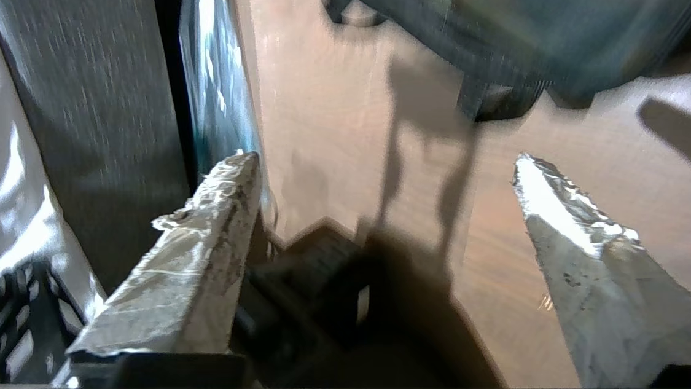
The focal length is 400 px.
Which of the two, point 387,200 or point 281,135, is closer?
point 387,200

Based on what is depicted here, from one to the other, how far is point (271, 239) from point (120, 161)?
0.32 metres

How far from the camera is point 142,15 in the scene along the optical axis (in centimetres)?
65.5

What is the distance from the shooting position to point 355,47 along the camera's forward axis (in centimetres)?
49.0

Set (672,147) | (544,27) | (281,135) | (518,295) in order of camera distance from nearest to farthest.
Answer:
(544,27) < (672,147) < (518,295) < (281,135)

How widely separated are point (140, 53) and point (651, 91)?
712mm

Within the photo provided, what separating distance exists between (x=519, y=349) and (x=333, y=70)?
0.41 m

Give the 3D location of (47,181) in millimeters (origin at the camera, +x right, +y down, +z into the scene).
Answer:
(-480, -21, 645)

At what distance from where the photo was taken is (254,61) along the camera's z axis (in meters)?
0.68

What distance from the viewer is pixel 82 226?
703 millimetres

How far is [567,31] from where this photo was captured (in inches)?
6.83

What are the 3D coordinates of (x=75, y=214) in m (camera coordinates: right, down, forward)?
(-0.465, 0.035, 0.689)

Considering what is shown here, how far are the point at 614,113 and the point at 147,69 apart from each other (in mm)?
693

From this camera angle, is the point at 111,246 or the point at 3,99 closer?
the point at 3,99

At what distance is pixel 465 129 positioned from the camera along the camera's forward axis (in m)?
0.41

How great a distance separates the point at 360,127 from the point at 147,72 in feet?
1.37

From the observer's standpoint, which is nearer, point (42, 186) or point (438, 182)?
point (438, 182)

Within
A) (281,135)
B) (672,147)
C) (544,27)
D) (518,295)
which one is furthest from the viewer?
(281,135)

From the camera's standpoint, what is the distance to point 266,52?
64.0 centimetres

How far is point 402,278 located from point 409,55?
0.30m

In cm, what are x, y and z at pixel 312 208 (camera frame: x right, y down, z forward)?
(-5.5, 2.4, 67.9)

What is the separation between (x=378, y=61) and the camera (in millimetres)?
469

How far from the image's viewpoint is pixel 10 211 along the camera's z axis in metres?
0.62
